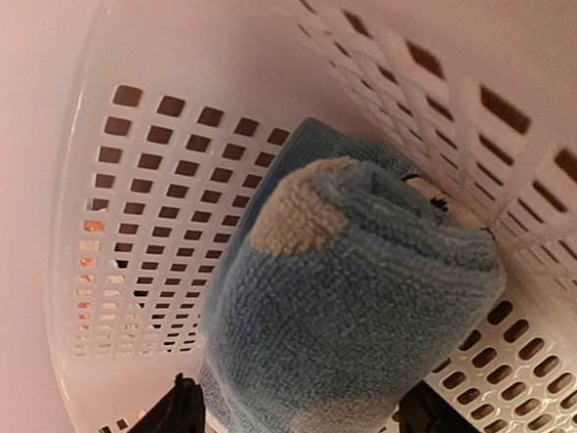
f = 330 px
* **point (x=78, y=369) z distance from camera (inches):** 7
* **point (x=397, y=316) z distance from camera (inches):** 3
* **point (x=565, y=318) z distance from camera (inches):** 3
